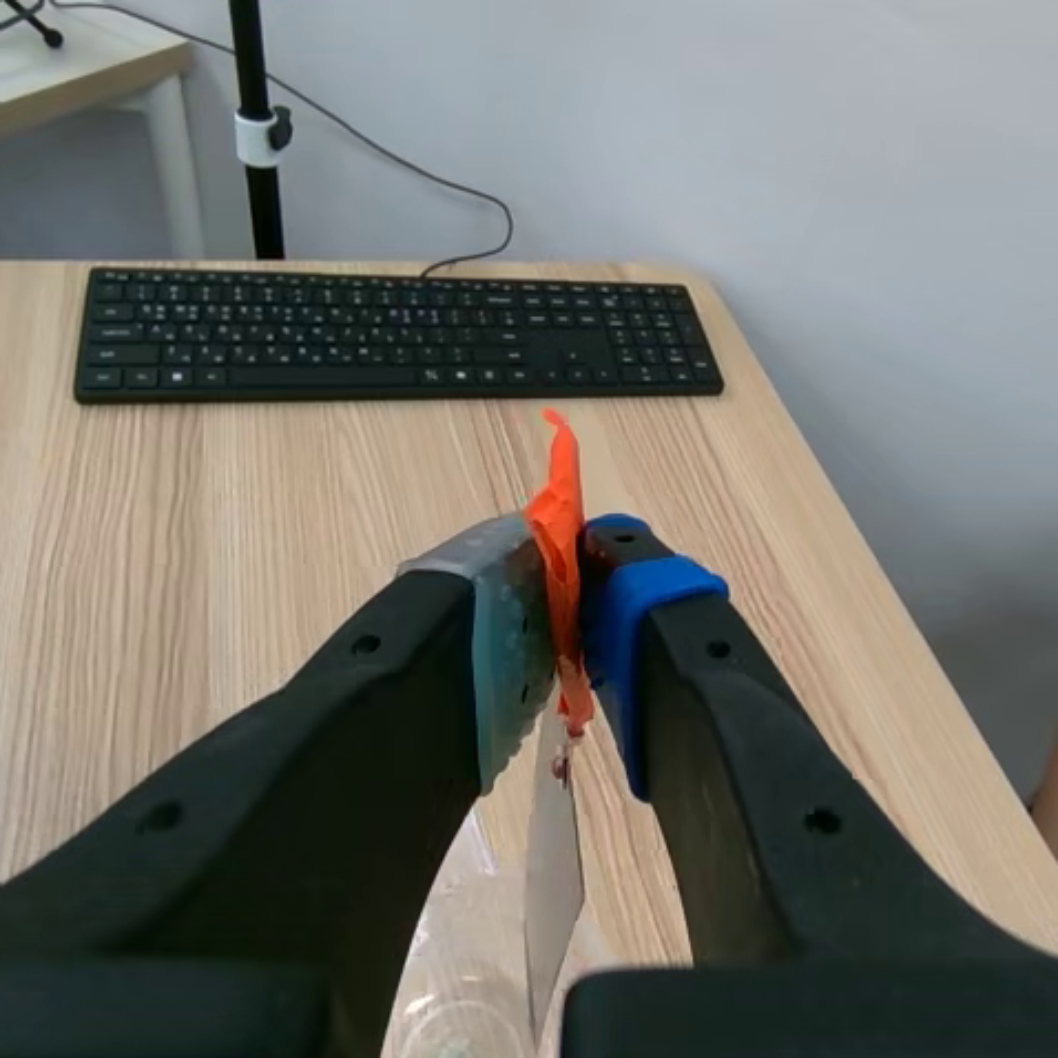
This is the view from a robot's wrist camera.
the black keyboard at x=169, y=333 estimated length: 407 millimeters
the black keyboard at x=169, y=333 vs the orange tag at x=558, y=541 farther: The black keyboard
